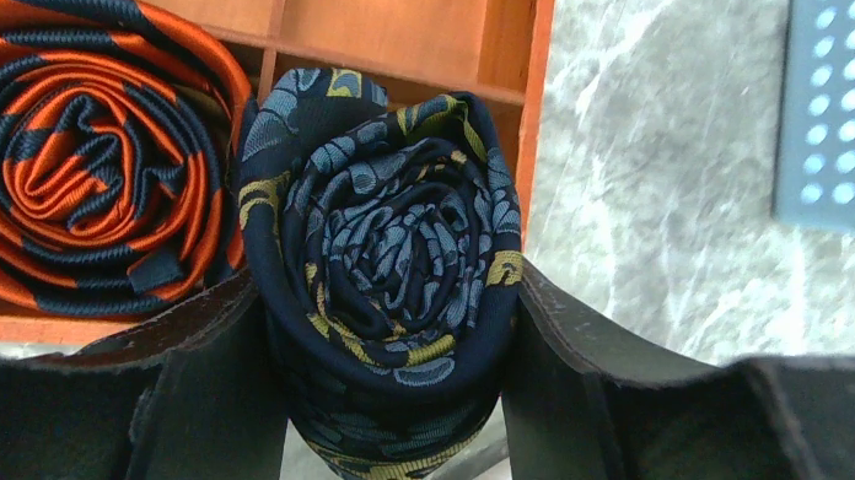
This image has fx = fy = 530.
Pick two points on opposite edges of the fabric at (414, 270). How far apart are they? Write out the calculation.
True size ≈ 5.3 cm
Opposite edges: (254, 278), (521, 265)
Size in pixels = sqrt((521 - 254)^2 + (278 - 265)^2) = 267 px
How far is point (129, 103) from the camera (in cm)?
14.6
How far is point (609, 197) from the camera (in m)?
0.248
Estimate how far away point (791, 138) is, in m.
0.271
